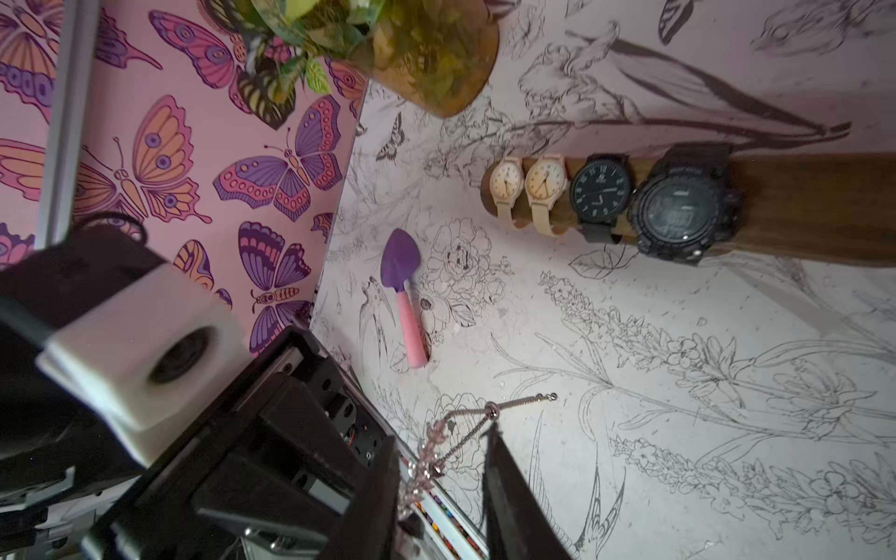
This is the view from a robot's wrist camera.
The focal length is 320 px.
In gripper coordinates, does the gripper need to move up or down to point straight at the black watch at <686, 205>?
The gripper should go up.
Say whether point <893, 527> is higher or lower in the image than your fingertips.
In the image, point <893, 527> appears lower than the fingertips.
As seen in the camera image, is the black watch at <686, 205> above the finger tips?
Yes.
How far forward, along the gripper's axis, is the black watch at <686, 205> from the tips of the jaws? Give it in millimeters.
About 116 mm along the axis.
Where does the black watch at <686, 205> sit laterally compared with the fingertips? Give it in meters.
Best guess: 0.139 m to the right.
